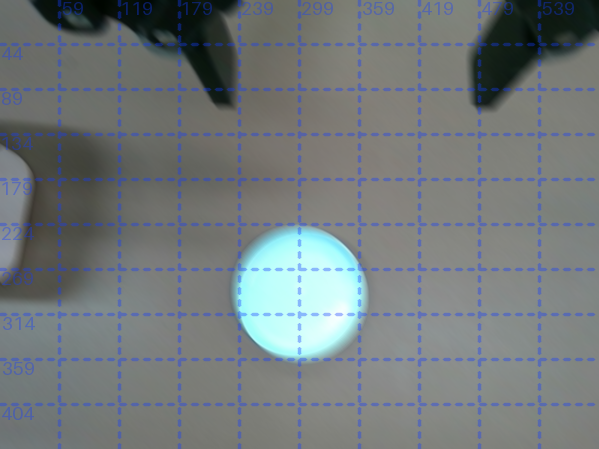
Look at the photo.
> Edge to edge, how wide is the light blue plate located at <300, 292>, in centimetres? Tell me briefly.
About 18.7 centimetres, judging by the image.
